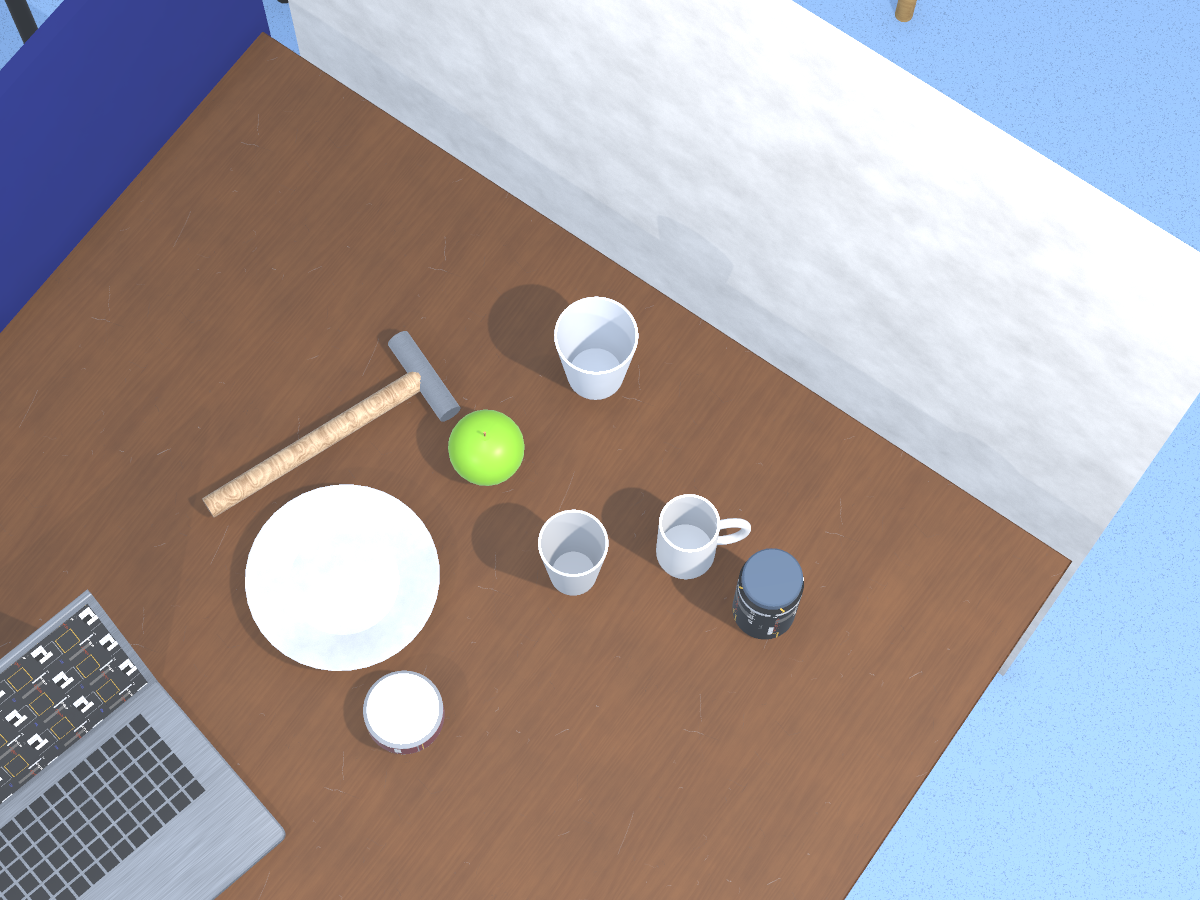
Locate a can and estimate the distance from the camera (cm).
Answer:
(403, 712), 248.2 cm

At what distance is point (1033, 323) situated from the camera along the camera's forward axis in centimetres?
233.1

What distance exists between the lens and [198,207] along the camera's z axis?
2.718 m

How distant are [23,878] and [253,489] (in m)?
0.480

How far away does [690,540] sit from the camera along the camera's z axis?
101.68 inches

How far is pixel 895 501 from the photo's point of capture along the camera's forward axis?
2.605 metres

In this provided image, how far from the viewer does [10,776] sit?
96.10 inches

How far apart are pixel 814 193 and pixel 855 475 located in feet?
1.210

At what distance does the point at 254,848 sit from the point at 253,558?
1.033ft

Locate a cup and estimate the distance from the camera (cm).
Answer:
[596,345], 265.3 cm

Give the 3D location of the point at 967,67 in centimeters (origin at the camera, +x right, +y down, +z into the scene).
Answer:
(56.2, -58.5, 358.4)

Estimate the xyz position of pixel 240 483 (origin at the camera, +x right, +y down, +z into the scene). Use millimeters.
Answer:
(-395, 37, 2578)

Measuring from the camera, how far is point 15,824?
2.460 m

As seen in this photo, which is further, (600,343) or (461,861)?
(600,343)

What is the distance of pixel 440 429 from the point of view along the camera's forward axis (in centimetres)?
262.8

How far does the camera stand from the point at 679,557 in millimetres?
2501

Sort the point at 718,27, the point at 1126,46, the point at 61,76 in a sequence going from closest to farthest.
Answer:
the point at 718,27, the point at 61,76, the point at 1126,46

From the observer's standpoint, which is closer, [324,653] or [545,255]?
[324,653]

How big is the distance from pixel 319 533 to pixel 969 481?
2.523 feet
